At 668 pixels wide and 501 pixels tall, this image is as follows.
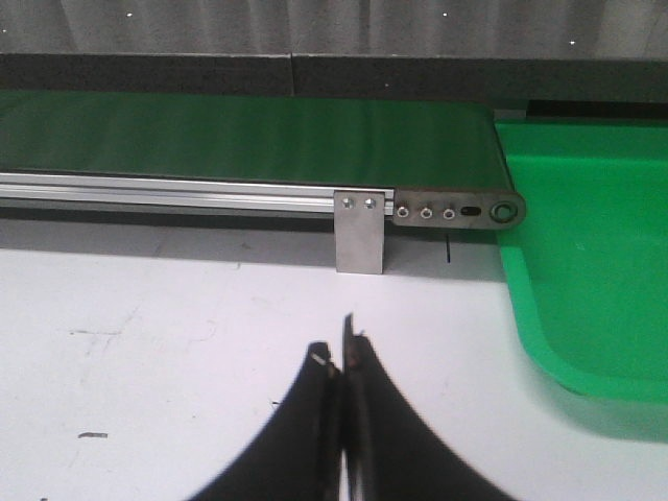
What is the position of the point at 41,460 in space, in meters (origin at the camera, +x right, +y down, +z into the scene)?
(-0.145, 0.111, 0.260)

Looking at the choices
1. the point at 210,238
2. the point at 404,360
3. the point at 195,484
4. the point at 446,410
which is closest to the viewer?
the point at 195,484

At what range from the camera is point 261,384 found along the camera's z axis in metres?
0.29

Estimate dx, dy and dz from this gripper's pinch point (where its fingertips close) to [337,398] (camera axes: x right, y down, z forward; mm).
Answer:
(-2, -4, -26)

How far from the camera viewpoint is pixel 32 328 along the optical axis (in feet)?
1.10

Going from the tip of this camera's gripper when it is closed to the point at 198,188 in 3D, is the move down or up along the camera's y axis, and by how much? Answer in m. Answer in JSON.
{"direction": "up", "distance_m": 0.065}

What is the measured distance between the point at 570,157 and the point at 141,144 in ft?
1.27

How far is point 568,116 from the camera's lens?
1.623 feet

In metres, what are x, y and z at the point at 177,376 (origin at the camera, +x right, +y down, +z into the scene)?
(-0.089, 0.080, 0.300)

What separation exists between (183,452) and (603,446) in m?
0.21

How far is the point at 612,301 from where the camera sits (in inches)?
13.33

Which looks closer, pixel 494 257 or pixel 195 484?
pixel 195 484

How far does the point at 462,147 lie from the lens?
371 millimetres

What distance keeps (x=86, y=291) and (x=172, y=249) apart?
0.220ft

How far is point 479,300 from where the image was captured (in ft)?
1.12

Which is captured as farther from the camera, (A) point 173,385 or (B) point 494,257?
(B) point 494,257

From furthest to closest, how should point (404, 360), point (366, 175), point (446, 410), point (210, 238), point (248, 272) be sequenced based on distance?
point (210, 238), point (248, 272), point (366, 175), point (404, 360), point (446, 410)

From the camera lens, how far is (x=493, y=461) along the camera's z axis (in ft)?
0.83

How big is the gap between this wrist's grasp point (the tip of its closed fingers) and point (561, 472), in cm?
18.6

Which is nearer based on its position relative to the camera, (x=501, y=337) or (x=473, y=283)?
(x=501, y=337)

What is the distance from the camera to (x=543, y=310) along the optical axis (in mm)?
333

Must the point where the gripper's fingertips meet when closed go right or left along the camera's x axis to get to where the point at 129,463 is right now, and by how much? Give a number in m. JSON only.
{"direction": "left", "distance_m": 0.102}

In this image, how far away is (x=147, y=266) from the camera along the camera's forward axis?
0.38m

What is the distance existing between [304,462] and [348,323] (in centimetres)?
26.3

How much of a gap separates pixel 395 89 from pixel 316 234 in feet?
0.58

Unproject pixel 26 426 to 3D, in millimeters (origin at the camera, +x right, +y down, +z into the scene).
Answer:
(-162, 100, 275)

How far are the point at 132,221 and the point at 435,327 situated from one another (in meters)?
0.26
